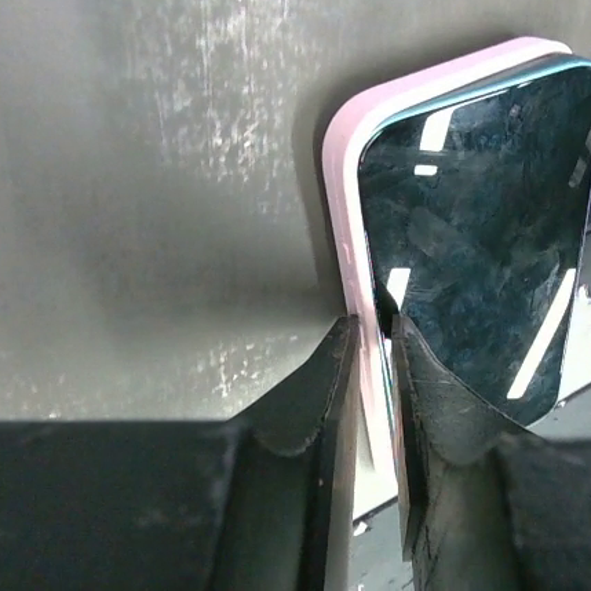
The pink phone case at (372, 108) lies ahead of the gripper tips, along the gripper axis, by 0.7 inches.
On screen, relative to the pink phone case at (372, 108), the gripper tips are lower.
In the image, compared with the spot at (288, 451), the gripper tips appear higher.
